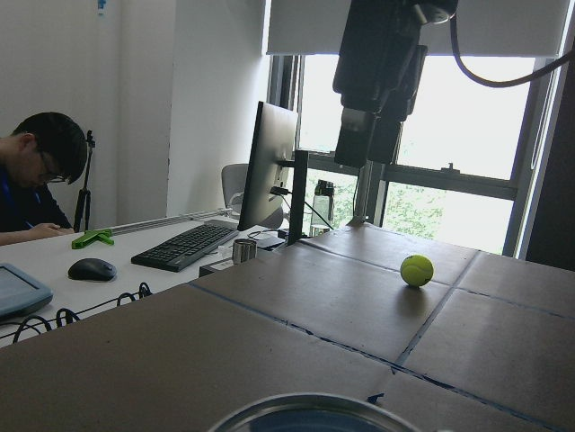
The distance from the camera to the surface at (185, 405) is 444 millimeters.
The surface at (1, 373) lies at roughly 461 millimeters from the camera.
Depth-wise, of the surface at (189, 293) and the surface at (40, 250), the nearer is the surface at (189, 293).
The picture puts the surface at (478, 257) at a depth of 1151 millimeters.
